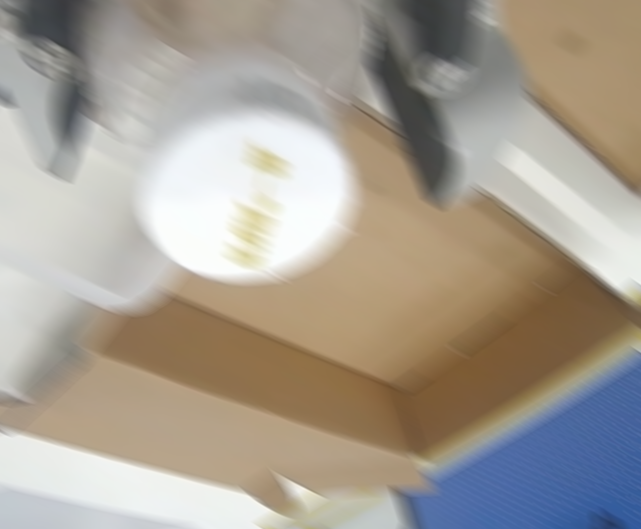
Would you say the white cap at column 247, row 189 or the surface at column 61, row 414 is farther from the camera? It would be the surface at column 61, row 414.
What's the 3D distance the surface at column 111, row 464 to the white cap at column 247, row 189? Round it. Estimated: 54cm.
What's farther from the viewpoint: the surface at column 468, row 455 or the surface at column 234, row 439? The surface at column 468, row 455 is further.
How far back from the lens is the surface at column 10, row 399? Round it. 39cm from the camera.
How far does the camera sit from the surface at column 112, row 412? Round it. Close to 33cm.
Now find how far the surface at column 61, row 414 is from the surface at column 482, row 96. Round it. Straight line: 39cm.
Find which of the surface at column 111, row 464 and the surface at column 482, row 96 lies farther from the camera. My answer is the surface at column 111, row 464.
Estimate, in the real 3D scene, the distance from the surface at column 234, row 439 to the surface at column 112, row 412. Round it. Best guess: 11cm.
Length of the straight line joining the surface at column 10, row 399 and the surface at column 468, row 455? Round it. Straight line: 247cm.
